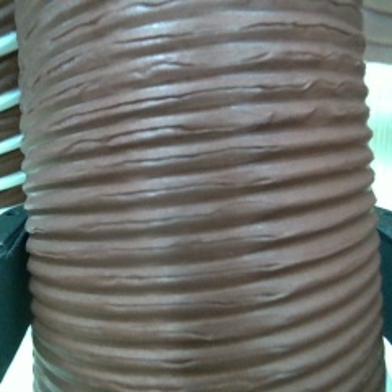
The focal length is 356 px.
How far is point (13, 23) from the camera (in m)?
0.097
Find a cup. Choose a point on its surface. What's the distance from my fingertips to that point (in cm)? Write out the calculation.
Where the fingertips would meet: at (190, 219), depth ≈ 11.4 cm
Cup: at (198, 204), depth ≈ 5.5 cm
Forward = object depth - fingertip depth = 5.5 - 11.4 = -5.9 cm
Right of the fingertips ≈ -0.4 cm
Down from the fingertips ≈ -0.6 cm
Total distance = √(forward² + right² + down²) = √((-5.9)² + (-0.4)² + (-0.6)²) = 5.9 cm
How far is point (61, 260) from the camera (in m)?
0.064
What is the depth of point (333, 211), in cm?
6.0
